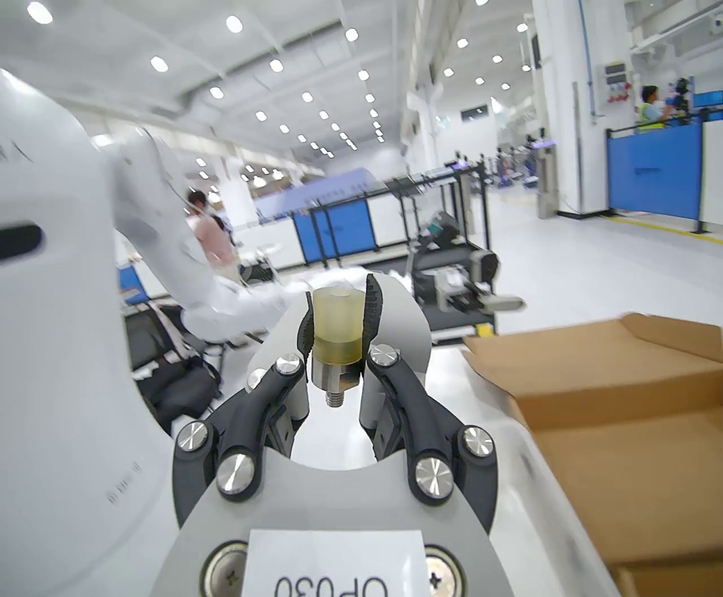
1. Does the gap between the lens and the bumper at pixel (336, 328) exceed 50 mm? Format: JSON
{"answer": true}
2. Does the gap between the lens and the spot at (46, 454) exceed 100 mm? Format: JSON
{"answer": true}
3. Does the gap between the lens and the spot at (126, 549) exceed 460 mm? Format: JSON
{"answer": false}
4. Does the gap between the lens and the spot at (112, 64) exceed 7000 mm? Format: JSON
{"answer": false}
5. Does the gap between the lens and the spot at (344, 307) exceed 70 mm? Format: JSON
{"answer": true}
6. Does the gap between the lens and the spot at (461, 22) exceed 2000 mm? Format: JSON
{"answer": true}
